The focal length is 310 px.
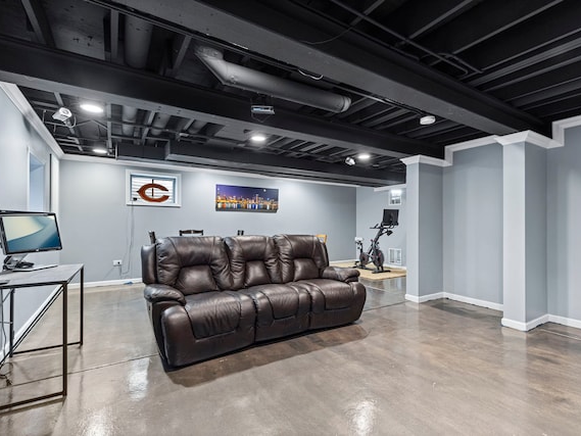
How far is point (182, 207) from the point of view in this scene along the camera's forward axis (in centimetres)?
714

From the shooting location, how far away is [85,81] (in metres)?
2.60

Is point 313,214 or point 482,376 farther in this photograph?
point 313,214

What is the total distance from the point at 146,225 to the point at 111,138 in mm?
2245

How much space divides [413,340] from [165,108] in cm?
353

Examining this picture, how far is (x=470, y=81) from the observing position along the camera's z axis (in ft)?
9.54

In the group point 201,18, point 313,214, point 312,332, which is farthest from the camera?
point 313,214

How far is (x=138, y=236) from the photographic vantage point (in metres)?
6.68

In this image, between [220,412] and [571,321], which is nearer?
[220,412]

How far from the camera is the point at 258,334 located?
124 inches

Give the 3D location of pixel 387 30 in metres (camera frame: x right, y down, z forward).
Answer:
(0.66, -1.27, 2.07)

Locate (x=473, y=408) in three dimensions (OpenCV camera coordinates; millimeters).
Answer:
(1263, 1318, 2095)

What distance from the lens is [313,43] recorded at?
200 centimetres

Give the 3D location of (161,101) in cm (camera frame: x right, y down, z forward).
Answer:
(-122, -110, 296)

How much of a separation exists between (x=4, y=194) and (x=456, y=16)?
4197mm

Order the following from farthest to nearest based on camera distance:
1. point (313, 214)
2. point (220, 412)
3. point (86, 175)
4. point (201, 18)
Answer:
point (313, 214)
point (86, 175)
point (220, 412)
point (201, 18)

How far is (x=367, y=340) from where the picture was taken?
132 inches

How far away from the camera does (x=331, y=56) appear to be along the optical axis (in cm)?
210

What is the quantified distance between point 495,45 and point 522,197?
207cm

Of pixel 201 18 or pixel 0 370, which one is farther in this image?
pixel 0 370

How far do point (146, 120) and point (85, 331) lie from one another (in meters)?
2.77

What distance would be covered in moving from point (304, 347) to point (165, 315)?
1409mm

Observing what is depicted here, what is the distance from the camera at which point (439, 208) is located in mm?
5248
